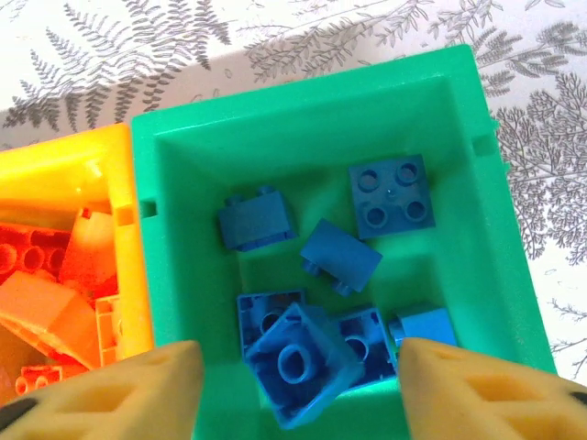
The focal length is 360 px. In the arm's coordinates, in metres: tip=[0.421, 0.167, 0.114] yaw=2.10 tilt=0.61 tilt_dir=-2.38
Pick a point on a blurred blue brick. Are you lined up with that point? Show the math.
Blurred blue brick: pixel (301, 365)
Where the gripper would land if lowered straight down: (319, 328)
Gap right in the image: about -0.009 m
Gap up in the image: about -0.015 m
Image right, in the arm's axes = (cos(yaw), sin(yaw)) = (cos(2.10), sin(2.10)) = (-0.505, 0.863)
Image up, in the arm's axes = (-sin(yaw), cos(yaw)) = (-0.863, -0.505)
Move = gap right * image right + gap up * image up = -0.009 * (-0.505, 0.863) + (-0.015) * (-0.863, -0.505) = (0.017, 0.000) m
Target = tip + move = (0.421, 0.167) + (0.017, 0.000) = (0.438, 0.167) m
Distance to move = sqrt(0.017^2 + 0.000^2) = 0.017 m
Lined up (within 0.02 m)? 0.017 < 0.02, so yes
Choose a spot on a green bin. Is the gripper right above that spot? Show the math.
Green bin: pixel (304, 137)
Where the gripper would land if lowered straight down: (319, 328)
Gap right in the image: about -0.003 m
Gap up in the image: about 0.075 m
Image right, in the arm's axes = (cos(yaw), sin(yaw)) = (cos(2.10), sin(2.10)) = (-0.505, 0.863)
Image up, in the arm's axes = (-sin(yaw), cos(yaw)) = (-0.863, -0.505)
Move = gap right * image right + gap up * image up = -0.003 * (-0.505, 0.863) + 0.075 * (-0.863, -0.505) = (-0.063, -0.040) m
Target = tip + move = (0.421, 0.167) + (-0.063, -0.040) = (0.358, 0.127) m
Distance to move = sqrt((-0.063)^2 + (-0.040)^2) = 0.075 m
Lined up (within 0.02 m)? 0.075 >= 0.02, so no
